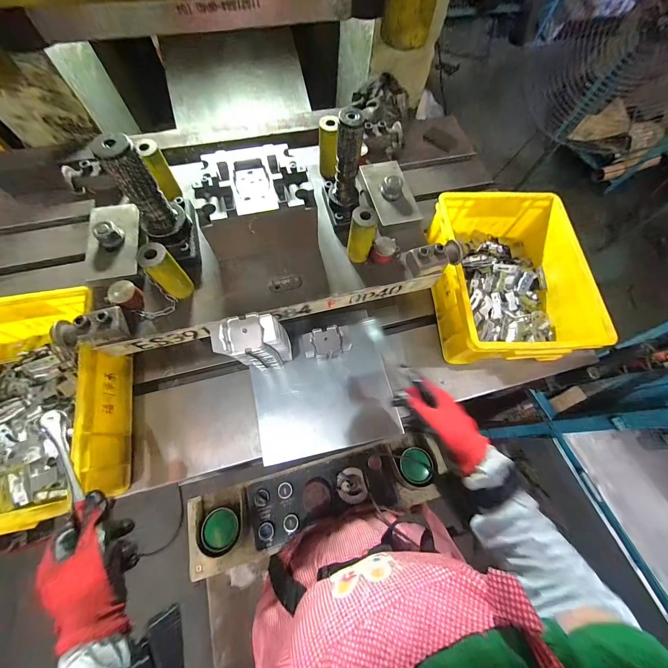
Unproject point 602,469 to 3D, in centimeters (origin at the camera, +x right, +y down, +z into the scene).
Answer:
(77.0, 38.8, 81.4)

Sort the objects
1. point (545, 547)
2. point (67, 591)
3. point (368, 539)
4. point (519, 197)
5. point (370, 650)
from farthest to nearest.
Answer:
point (519, 197) → point (368, 539) → point (545, 547) → point (67, 591) → point (370, 650)

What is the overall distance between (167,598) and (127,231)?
148.3cm

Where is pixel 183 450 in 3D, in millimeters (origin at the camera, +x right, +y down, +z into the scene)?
(-274, 213, 516)

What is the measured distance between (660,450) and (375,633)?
45.11 inches

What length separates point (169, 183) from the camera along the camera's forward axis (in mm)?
511

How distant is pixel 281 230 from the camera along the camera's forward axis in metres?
0.50

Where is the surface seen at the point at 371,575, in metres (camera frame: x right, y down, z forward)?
(0.035, 0.224, 0.264)

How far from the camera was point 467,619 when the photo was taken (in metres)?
0.20

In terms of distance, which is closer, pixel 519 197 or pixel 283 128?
pixel 519 197

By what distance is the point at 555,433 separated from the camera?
83.4cm

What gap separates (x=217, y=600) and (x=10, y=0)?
158.8cm

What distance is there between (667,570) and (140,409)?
1326 mm

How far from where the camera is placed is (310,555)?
1.394 feet

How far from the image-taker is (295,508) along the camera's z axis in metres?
0.60

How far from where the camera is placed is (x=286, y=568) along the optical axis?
1.460 ft

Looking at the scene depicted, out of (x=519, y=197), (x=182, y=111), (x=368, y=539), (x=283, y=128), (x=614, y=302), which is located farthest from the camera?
(x=614, y=302)

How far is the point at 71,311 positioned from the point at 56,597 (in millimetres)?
431

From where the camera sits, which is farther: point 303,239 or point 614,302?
point 614,302

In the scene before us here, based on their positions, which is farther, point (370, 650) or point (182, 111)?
point (182, 111)

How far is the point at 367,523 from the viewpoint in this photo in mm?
445

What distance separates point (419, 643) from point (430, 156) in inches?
42.17

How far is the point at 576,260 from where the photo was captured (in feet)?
1.80
